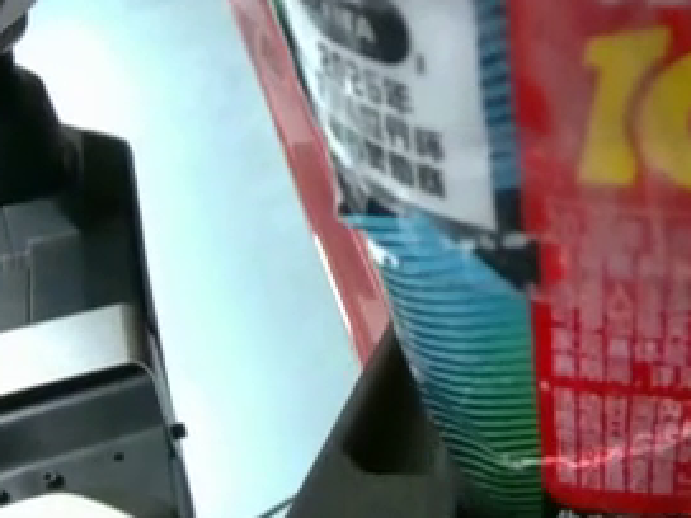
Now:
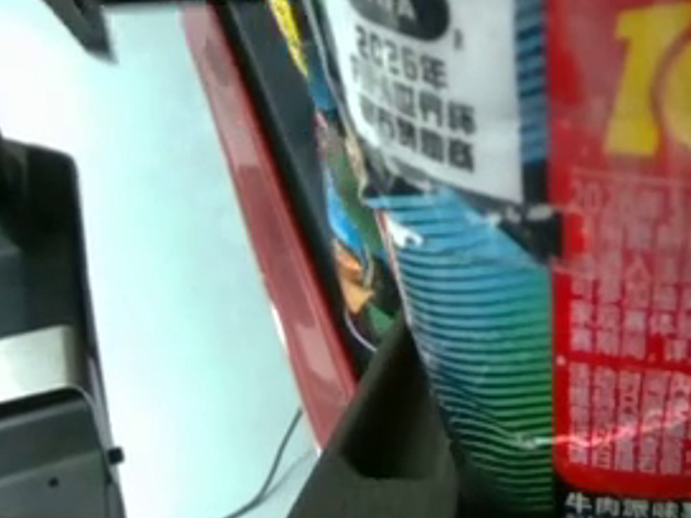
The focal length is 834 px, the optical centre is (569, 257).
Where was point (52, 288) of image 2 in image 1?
[110, 267]
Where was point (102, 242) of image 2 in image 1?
[159, 234]
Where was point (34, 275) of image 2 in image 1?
[93, 255]
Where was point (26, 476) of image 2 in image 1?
[93, 450]
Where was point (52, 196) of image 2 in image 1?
[108, 179]
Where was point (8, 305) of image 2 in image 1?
[70, 285]
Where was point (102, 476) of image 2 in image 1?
[166, 450]
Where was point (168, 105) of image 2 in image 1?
[218, 98]
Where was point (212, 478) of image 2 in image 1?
[271, 461]
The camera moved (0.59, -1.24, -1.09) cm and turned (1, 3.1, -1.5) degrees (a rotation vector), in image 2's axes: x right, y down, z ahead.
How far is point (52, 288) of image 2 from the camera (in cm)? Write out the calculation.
Match in image 1: (110, 267)
Lens distortion: small
With the camera's turn undone = (110, 267) rotated by (-1, -3.1, 1.5) degrees = (49, 269)
Disparity in y = 269 - 288 = -19 px
Pixels from centre = 269 - 257 = 12 px
Depth = (focal length * move down - pixels from centre * move ahead) / disparity = (834 * (-1.24) - 12 * (-1.09)) / (-19) = (-1034.16 - (-13.08)) / (-19) = -1021.08 / (-19) = 53.7 cm
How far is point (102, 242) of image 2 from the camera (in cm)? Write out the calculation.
Match in image 1: (159, 234)
Lens distortion: small
With the camera's turn undone = (159, 234) rotated by (-1, -3.1, 1.5) degrees = (102, 236)
Disparity in y = 236 - 242 = -6 px, too small to triangulate
Depth ~ 169.3 cm
